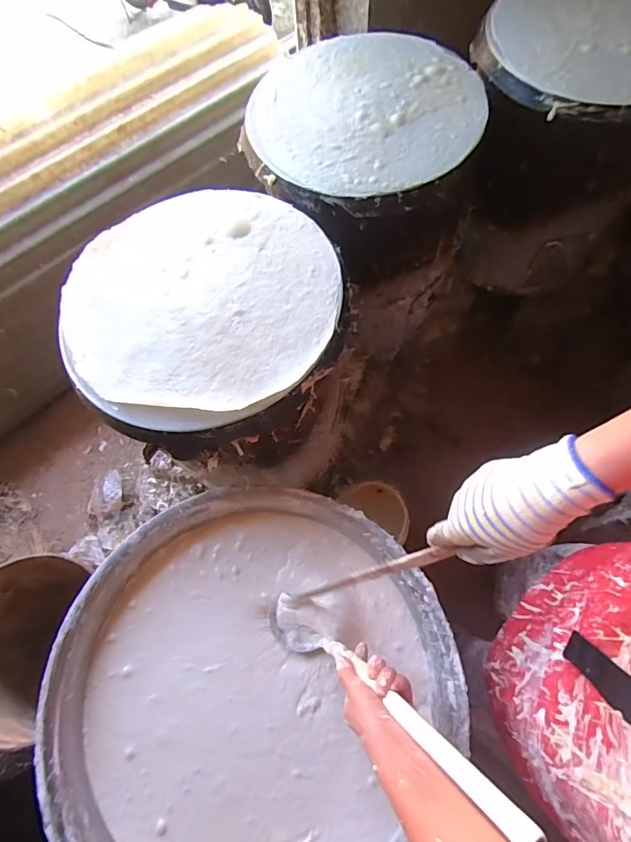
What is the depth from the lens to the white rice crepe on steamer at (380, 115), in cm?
70.8
